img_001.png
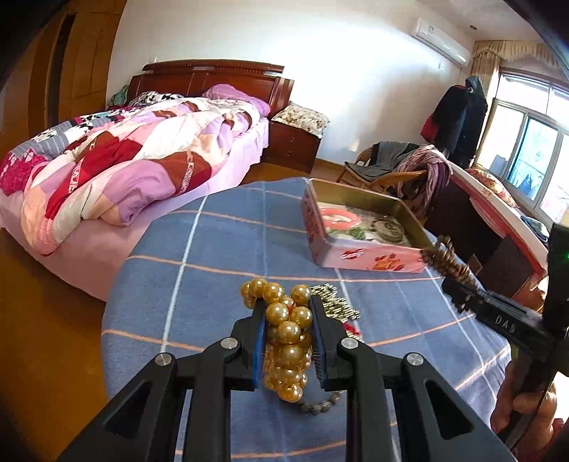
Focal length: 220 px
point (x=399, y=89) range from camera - 1.76 m.
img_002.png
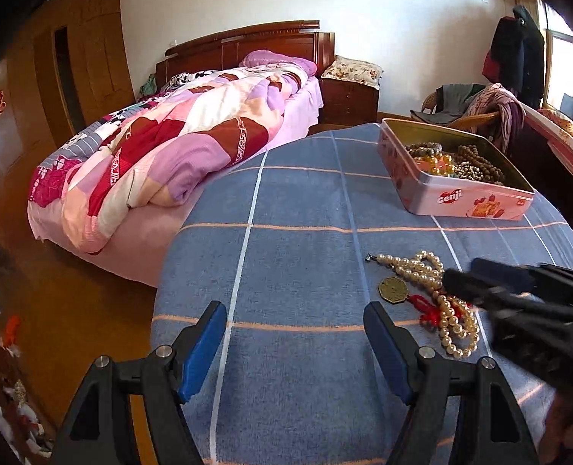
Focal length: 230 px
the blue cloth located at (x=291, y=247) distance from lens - 0.18 m.
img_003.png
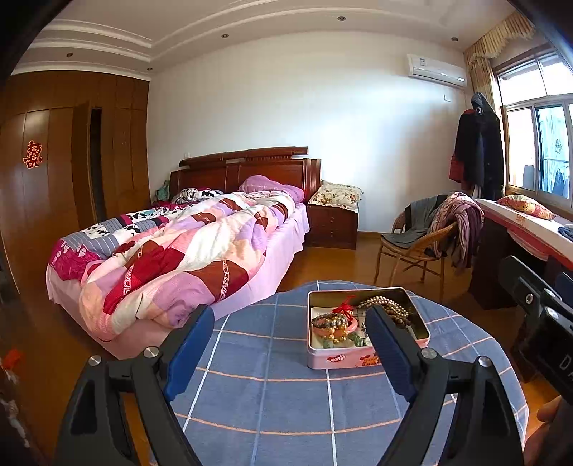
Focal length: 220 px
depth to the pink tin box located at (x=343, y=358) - 0.29 m.
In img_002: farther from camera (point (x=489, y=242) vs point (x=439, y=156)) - Point (x=439, y=156).
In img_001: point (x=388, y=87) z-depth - 1.77 m.
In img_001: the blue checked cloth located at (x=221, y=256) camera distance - 0.23 m.
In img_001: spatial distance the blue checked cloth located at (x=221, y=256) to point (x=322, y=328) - 0.18 m.
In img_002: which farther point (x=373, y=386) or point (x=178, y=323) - Point (x=178, y=323).
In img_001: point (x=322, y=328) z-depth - 0.08 m.
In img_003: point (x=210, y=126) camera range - 2.48 m.
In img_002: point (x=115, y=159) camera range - 0.55 m.
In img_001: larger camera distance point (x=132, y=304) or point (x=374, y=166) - Point (x=374, y=166).
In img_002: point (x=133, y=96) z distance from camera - 2.39 m.
